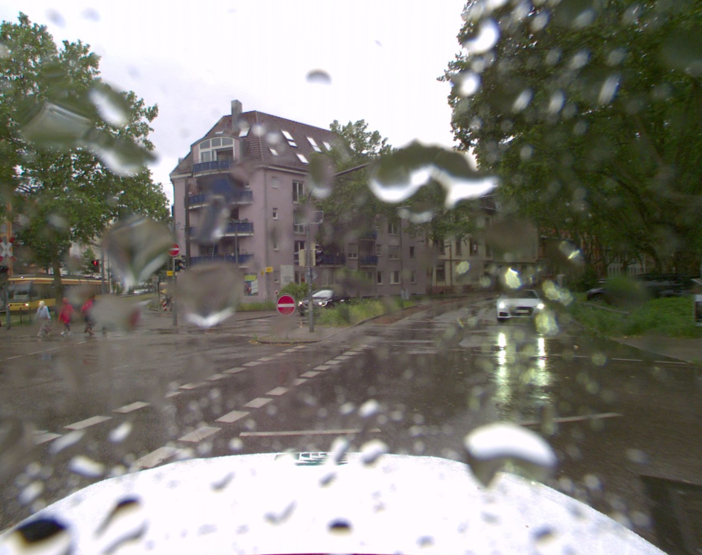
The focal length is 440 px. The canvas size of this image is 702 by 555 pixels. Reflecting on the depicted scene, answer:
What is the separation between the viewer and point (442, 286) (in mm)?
56688

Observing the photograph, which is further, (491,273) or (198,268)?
(491,273)

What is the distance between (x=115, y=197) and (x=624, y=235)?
33.5 m

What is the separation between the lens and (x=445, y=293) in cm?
5697

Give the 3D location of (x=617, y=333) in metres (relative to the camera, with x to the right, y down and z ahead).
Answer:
(7.48, 1.59, 13.45)

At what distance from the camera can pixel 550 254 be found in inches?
3160

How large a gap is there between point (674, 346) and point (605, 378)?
259 centimetres

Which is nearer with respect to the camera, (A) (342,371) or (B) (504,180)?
(A) (342,371)

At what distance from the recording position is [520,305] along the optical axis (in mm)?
18679

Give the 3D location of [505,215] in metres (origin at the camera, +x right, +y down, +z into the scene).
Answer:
(22.69, -9.13, 69.13)

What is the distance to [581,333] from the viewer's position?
17081 mm

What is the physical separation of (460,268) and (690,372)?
5202 centimetres

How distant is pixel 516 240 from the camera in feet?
234

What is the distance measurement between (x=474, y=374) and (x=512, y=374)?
629 millimetres

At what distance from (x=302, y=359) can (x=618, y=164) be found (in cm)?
1468

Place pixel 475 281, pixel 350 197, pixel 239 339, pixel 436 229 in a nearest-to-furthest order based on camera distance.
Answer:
pixel 239 339 < pixel 350 197 < pixel 436 229 < pixel 475 281

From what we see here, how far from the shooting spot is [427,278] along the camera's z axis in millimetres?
54760

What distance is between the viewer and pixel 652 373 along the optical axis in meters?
9.23

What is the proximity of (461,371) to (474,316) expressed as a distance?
13.6 meters

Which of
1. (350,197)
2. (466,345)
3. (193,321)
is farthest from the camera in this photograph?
(350,197)

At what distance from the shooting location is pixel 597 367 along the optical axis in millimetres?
8672

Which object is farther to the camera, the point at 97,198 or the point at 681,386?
the point at 97,198

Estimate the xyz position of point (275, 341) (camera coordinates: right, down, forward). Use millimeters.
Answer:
(-2195, 1833, 12591)
